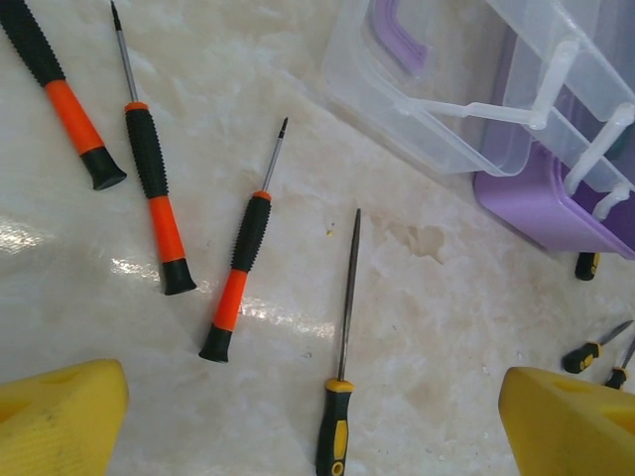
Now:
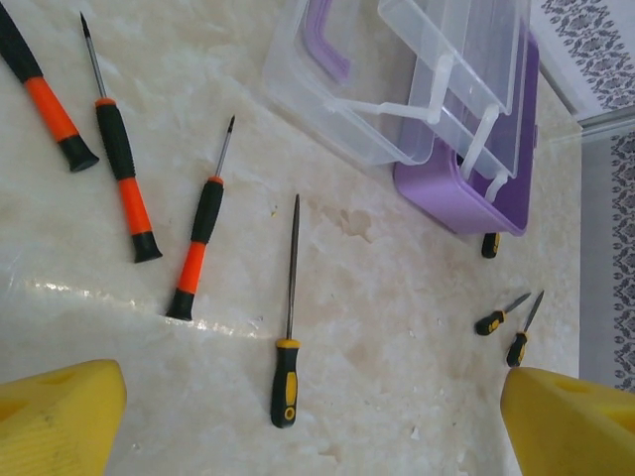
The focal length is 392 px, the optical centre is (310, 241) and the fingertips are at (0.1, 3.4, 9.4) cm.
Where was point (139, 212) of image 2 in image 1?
[171, 236]
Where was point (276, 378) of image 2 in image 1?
[323, 426]
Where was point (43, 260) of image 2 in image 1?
[61, 291]
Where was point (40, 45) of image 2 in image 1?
[64, 41]
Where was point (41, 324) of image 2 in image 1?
[55, 360]
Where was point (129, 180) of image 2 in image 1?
[161, 199]
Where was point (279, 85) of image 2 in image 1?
[341, 81]
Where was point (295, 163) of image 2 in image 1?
[357, 171]
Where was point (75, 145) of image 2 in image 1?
[99, 159]
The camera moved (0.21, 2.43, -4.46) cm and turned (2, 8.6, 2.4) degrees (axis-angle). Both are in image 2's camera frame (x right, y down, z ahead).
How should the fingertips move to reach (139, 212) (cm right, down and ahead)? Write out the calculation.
Match in image 1: (171, 236)
Lens distortion: small
Corrected for the turn = (171, 236) rotated by (-2, -8.6, -2.4) degrees = (101, 257)
Disparity in y = 257 − 212 = 45 px
Pixels from centre = 257 − 241 = 16 px
Depth = (focal length × move down − pixels from centre × move ahead) ÷ disparity = (392 × 2.43 − 16 × (-4.46)) ÷ 45 = (952.56 − (-71.36)) ÷ 45 = 1023.92 ÷ 45 = 22.8 cm
Right of the camera = (x − centre x) × depth ÷ focal length = (139 − 310) × 22.8 ÷ 392 = -9.9 cm
Down from the camera = (y − centre y) × depth ÷ focal length = (212 − 241) × 22.8 ÷ 392 = -1.7 cm
From the fingertips = (right, down, depth) − fingertips = (-9.9, -1.7, 22.8) − (0.1, 3.4, 9.4) = (-10.0, -5.1, 13.4) cm
Between the fingers? no
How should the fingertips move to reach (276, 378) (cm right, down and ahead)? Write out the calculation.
Match in image 1: (323, 426)
Lens distortion: small
Corrected for the turn = (323, 426) rotated by (-2, -8.6, -2.4) degrees = (272, 445)
Disparity in y = 445 − 378 = 67 px
Pixels from centre = 445 − 241 = 204 px
Depth = (focal length × move down − pixels from centre × move ahead) ÷ disparity = (392 × 2.43 − 204 × (-4.46)) ÷ 67 = (952.56 − (-909.84)) ÷ 67 = 1862.4 ÷ 67 = 27.8 cm
Right of the camera = (x − centre x) × depth ÷ focal length = (276 − 310) × 27.8 ÷ 392 = -2.4 cm
Down from the camera = (y − centre y) × depth ÷ focal length = (378 − 241) × 27.8 ÷ 392 = 9.7 cm
From the fingertips = (right, down, depth) − fingertips = (-2.4, 9.7, 27.8) − (0.1, 3.4, 9.4) = (-2.5, 6.3, 18.4) cm
Between the fingers? no
